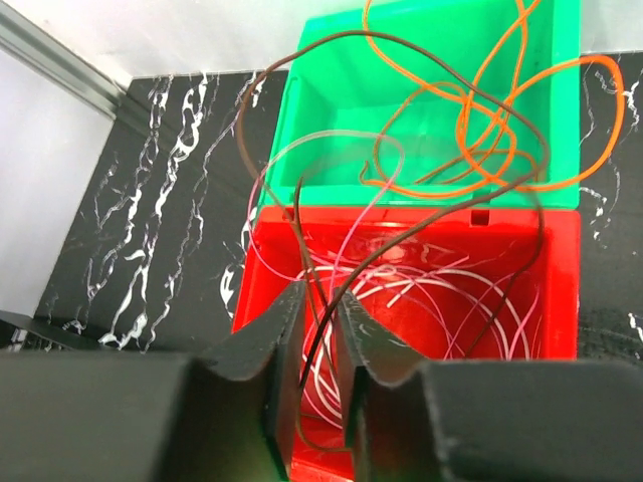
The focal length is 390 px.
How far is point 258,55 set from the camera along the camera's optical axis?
0.33 meters

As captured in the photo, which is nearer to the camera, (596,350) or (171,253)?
(596,350)

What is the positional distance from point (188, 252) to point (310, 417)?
166 mm

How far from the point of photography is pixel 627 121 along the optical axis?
8.63 inches

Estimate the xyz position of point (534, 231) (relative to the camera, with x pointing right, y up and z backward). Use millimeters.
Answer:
(82, 5, -151)

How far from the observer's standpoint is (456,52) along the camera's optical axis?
0.23 metres

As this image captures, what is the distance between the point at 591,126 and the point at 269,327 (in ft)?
0.77

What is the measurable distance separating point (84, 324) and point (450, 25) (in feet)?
1.20

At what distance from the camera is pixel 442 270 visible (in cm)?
22.3

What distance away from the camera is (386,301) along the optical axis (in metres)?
0.24

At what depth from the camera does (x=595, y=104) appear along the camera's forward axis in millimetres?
229

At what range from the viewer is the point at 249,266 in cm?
24.3

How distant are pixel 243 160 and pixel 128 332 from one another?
6.78 inches

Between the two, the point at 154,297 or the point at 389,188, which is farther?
the point at 154,297

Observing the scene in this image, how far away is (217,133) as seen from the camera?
35.0 cm

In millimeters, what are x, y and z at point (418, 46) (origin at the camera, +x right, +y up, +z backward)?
(55, 113, -223)

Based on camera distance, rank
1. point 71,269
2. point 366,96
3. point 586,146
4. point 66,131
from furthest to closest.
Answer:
point 66,131 → point 71,269 → point 366,96 → point 586,146
